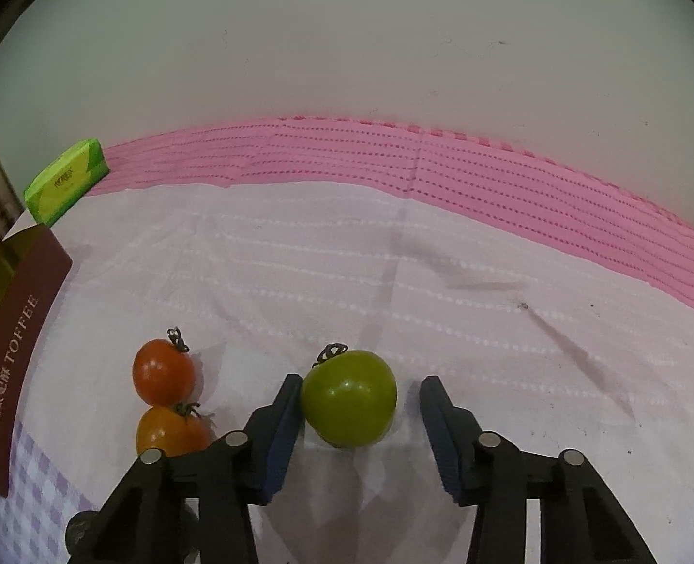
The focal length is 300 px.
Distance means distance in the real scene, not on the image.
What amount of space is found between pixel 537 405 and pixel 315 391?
103mm

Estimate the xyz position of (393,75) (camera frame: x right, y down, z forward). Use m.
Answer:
(0.045, -0.217, 0.256)

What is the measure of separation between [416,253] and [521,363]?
0.083 metres

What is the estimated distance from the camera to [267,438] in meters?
0.075

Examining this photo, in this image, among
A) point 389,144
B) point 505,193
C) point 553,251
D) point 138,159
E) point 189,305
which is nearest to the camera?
point 189,305

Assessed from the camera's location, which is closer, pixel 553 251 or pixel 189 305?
pixel 189 305

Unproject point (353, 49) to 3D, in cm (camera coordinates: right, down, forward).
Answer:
(0.3, -24.3, 24.2)

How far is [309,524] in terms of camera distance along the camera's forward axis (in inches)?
3.42

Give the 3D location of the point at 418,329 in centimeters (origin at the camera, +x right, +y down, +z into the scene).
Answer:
(3.4, 2.2, 13.7)

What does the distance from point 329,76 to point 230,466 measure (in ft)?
1.123

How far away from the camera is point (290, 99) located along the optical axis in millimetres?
299

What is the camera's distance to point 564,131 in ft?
0.763

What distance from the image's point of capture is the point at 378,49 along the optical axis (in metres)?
0.237

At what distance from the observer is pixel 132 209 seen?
226mm

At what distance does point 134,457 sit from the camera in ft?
0.327

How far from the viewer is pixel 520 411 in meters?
0.109

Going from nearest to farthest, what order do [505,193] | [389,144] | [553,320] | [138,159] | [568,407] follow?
[568,407]
[553,320]
[505,193]
[389,144]
[138,159]

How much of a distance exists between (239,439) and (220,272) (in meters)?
0.117

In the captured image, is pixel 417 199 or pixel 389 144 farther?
pixel 389 144

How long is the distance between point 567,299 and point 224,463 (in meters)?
0.189

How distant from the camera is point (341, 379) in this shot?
0.305ft

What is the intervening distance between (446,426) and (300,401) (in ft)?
0.177

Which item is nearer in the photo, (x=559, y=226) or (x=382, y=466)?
(x=382, y=466)
